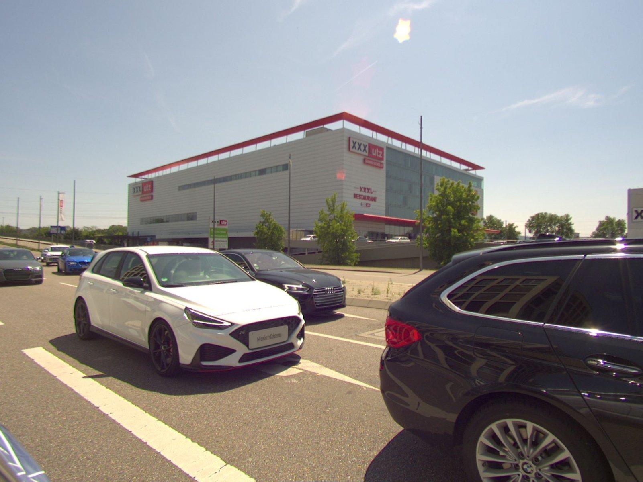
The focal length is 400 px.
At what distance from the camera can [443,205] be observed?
3393 cm

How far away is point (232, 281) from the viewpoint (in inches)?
213

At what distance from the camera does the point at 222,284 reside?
16.6 ft

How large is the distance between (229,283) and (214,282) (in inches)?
7.4

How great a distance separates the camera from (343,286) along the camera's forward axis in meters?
8.07

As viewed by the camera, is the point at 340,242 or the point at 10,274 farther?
the point at 340,242

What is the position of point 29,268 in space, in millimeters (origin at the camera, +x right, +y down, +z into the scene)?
(-11423, 1031, 15725)

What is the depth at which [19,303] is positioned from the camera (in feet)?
34.4

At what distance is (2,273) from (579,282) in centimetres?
1862

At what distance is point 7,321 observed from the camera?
7870 millimetres

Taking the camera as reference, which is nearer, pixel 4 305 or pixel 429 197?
pixel 4 305

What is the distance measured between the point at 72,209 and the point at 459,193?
2226 inches

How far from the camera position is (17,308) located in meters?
9.67

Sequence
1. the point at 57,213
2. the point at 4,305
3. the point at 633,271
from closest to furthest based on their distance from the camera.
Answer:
1. the point at 633,271
2. the point at 4,305
3. the point at 57,213

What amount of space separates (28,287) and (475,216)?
97.6ft

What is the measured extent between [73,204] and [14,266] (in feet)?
174

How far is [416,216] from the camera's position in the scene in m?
35.3

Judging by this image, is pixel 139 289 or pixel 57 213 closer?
pixel 139 289

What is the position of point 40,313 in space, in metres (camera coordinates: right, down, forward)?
(-6.22, 1.56, 8.90)

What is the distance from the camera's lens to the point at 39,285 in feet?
52.2

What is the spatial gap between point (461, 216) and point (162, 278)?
32.1 metres

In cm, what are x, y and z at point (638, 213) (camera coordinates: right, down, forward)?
(2368, -202, 2985)

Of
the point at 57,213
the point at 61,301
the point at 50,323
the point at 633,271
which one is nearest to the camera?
the point at 633,271
